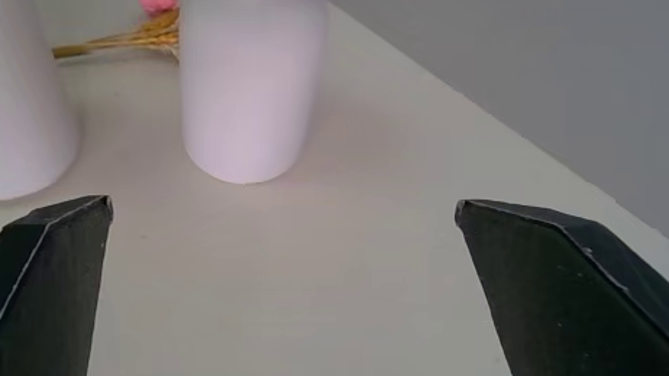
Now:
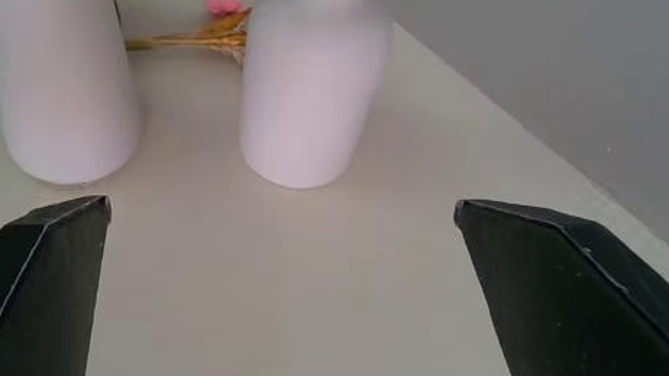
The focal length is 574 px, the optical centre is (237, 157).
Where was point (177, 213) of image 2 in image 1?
[124, 220]
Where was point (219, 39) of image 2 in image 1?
[156, 38]
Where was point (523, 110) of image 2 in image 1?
[466, 86]
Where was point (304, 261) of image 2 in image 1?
[260, 257]
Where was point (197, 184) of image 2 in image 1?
[143, 188]
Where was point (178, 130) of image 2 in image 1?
[120, 135]
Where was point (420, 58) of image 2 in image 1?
[361, 42]
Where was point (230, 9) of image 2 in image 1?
[166, 6]
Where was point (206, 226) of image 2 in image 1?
[155, 231]
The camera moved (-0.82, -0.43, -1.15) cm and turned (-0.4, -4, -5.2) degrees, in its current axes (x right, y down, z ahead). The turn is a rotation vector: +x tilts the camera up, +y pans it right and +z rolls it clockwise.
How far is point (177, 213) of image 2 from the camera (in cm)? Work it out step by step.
Same point in image 1: (124, 220)
Lens distortion: small
With the camera's turn undone = (124, 220) rotated by (0.4, 4, 5.2) degrees = (160, 207)
Disparity in x = 160 - 177 = -17 px
Pixels from centre = 160 - 237 = -77 px
Depth = (focal length * move right - pixels from centre * move ahead) / disparity = (574 * (-0.82) - (-77) * (-1.15)) / (-17) = (-470.68 - 88.55) / (-17) = -559.23 / (-17) = 32.9 cm
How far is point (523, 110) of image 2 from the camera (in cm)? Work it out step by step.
Same point in image 1: (466, 86)
Lens distortion: small
With the camera's turn undone = (466, 86) rotated by (0.4, 4, 5.2) degrees = (520, 103)
Disparity in y = 103 - 110 = -7 px, too small to triangulate
Estimated depth: about 42.4 cm
